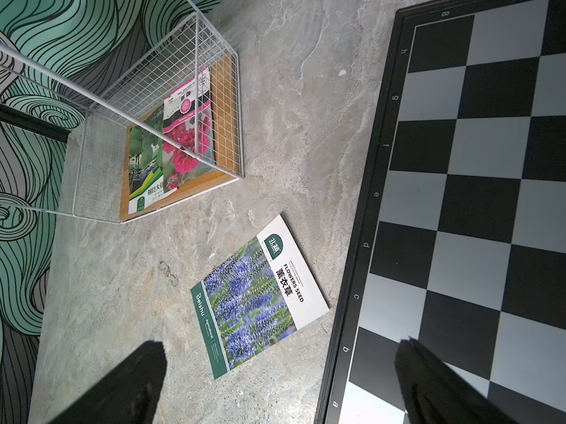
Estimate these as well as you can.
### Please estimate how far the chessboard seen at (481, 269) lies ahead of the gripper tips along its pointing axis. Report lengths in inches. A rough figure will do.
3 inches

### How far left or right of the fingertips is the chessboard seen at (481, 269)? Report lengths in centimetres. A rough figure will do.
13 centimetres right

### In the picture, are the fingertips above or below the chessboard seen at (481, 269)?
below

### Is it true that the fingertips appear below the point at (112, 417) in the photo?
no

